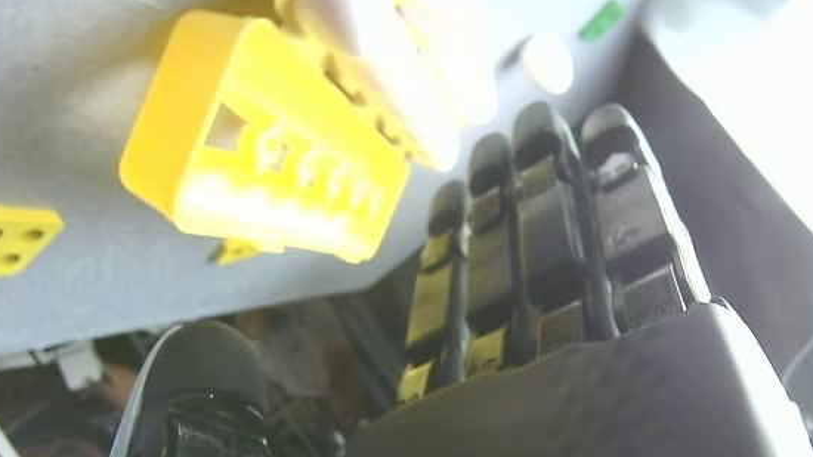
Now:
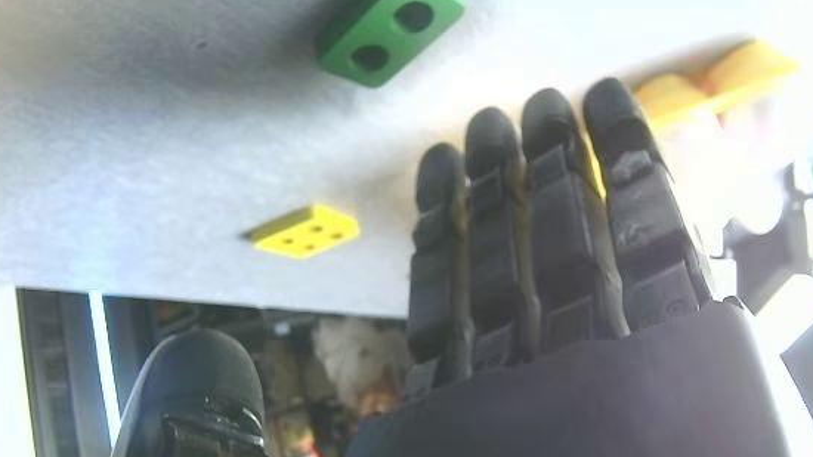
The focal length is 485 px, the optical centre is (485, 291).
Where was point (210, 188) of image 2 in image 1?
out of view
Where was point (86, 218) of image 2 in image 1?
out of view
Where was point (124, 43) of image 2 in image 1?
out of view
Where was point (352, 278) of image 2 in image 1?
[135, 298]
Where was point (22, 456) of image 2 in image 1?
out of view
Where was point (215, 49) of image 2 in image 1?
out of view
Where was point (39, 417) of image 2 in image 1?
out of view
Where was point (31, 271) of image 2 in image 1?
out of view
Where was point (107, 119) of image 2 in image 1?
out of view
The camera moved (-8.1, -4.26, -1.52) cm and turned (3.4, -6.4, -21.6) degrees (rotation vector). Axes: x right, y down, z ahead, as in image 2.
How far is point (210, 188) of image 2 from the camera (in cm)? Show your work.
In image 1: out of view, so can't triangulate
Depth by eye ≈ 19.0 cm
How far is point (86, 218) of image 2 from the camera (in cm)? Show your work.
In image 1: out of view, so can't triangulate
Depth by eye ≈ 18.1 cm
